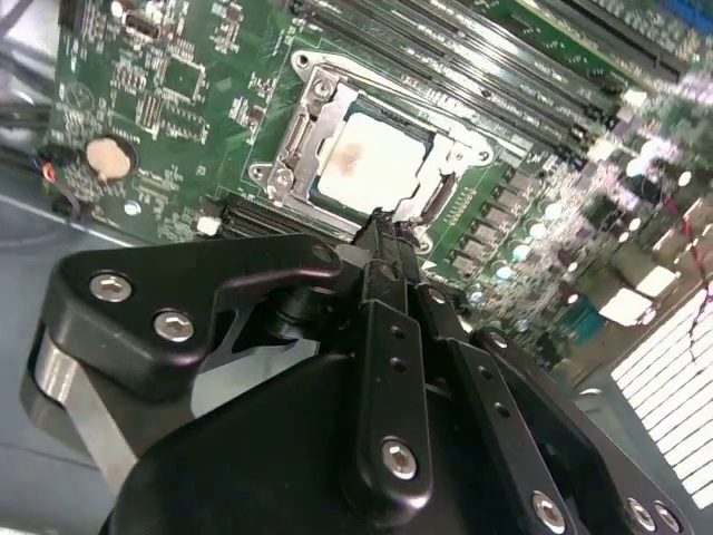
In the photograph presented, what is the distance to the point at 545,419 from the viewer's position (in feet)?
0.323

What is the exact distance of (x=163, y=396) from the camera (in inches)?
2.69

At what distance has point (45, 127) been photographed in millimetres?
215

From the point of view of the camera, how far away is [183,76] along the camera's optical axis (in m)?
0.193

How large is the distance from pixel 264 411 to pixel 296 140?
0.156 metres

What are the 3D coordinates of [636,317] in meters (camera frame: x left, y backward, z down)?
(-0.146, -0.226, 0.027)

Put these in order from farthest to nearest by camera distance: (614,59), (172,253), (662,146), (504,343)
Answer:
(662,146) → (614,59) → (504,343) → (172,253)

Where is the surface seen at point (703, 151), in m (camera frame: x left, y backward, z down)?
(-0.168, -0.210, -0.055)

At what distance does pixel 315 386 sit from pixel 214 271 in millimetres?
29

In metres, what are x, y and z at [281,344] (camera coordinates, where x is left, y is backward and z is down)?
(0.018, -0.107, 0.019)

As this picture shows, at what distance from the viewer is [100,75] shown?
0.192 metres

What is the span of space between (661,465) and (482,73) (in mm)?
191

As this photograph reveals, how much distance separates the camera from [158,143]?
0.208 meters

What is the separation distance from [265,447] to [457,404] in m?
0.042

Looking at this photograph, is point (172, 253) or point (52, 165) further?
point (52, 165)

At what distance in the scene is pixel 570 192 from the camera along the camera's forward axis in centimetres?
22.1

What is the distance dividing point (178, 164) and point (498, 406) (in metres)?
0.188

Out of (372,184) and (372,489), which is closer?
(372,489)

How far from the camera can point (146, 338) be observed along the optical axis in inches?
2.55

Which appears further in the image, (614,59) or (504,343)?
(614,59)

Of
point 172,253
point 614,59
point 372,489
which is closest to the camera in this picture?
point 372,489

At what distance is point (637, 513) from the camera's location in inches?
3.01

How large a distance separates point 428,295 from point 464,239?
0.120m
